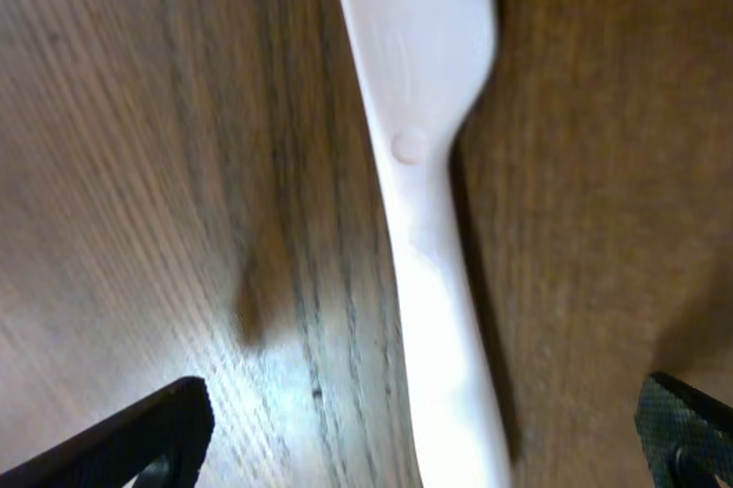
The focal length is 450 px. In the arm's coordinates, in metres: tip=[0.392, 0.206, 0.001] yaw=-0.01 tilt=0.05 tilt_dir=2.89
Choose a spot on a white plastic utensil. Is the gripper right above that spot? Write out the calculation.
White plastic utensil: at (433, 266)
Going straight down, the gripper lands at: (425, 375)
Gap right in the picture ≈ 0.002 m
Gap up in the picture ≈ 0.027 m
Picture right, in the arm's axes = (cos(yaw), sin(yaw)) = (cos(-0.01), sin(-0.01)) = (1.000, -0.010)
Picture up, in the arm's axes = (-sin(yaw), cos(yaw)) = (0.010, 1.000)
Move = gap right × picture right + gap up × picture up = 0.002 × (1.000, -0.010) + 0.027 × (0.010, 1.000) = (0.002, 0.027) m
Goal = tip + move = (0.392, 0.206) + (0.002, 0.027) = (0.394, 0.233) m
Distance to move = √(0.002² + 0.027²) = 0.027 m
Lined up (within 0.02 m)? 0.027 ≥ 0.02, so no
